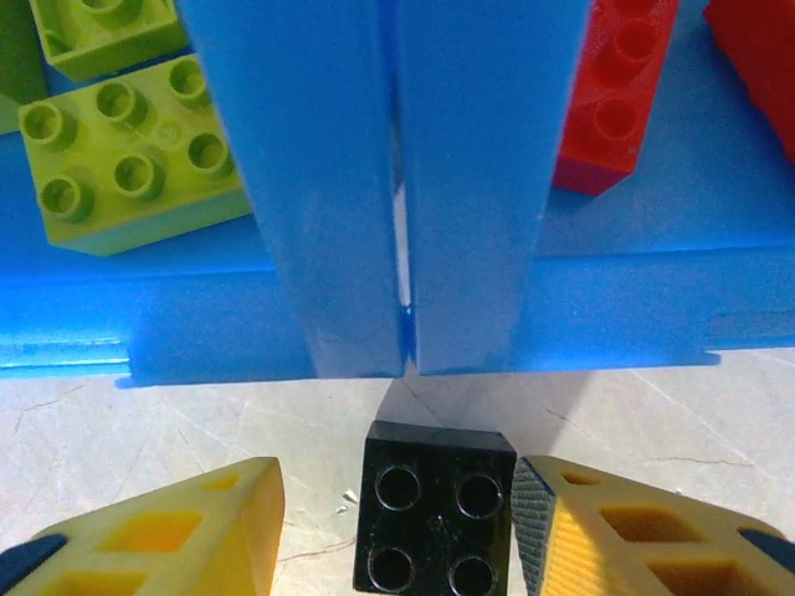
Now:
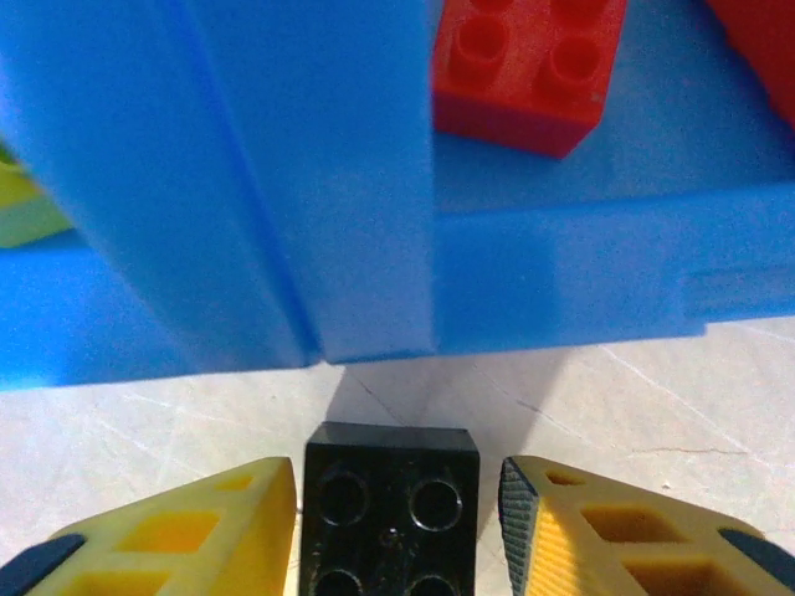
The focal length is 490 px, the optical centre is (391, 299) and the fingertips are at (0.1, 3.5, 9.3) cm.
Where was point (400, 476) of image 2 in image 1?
[447, 470]
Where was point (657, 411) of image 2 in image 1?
[673, 425]
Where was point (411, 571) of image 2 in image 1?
[454, 553]
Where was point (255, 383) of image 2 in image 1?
[315, 384]
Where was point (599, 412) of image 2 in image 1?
[620, 423]
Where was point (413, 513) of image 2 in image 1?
[458, 502]
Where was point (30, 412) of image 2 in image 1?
[116, 401]
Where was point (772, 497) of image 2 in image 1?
[774, 506]
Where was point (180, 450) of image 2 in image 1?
[245, 439]
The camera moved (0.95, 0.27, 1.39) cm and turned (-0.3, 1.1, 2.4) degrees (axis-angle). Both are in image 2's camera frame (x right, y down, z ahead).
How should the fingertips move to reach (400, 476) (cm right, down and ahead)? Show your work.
Match in image 1: (447, 470)
Lens distortion: small
Without the rotation = (447, 470) rotated by (0.3, -1.1, -2.4) degrees = (444, 464)
Parallax in x = 444 - 400 = 44 px
Pixels from centre = 444 - 391 = 53 px
Depth = (focal length · move right - pixels from centre · move ahead) / parallax = (490 · 0.95 - 53 · 1.39) / 44 = (465.5 - 73.67) / 44 = 391.83 / 44 = 8.9 cm
Right of the camera = (x - centre x) · depth / focal length = (400 - 391) · 8.9 / 490 = 0.2 cm
Down from the camera = (y - centre y) · depth / focal length = (476 - 299) · 8.9 / 490 = 3.2 cm
Offset = (right, down, depth) - fingertips = (0.2, 3.2, 8.9) - (0.1, 3.5, 9.3) = (0.1, -0.3, -0.4) cm
Between the fingers? yes
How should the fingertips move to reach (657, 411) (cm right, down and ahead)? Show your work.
Match in image 1: (673, 425)
Lens distortion: small
Without the rotation = (673, 425) rotated by (0.3, -1.1, -2.4) degrees = (665, 409)
Parallax in x = 665 - 657 = 8 px, too small to triangulate
Depth ≈ 10.5 cm
Right of the camera = (x - centre x) · depth / focal length = (657 - 391) · 10.5 / 490 = 5.7 cm
Down from the camera = (y - centre y) · depth / focal length = (411 - 299) · 10.5 / 490 = 2.4 cm
Offset = (right, down, depth) - fingertips = (5.7, 2.4, 10.5) - (0.1, 3.5, 9.3) = (5.6, -1.1, 1.2) cm
Between the fingers? no
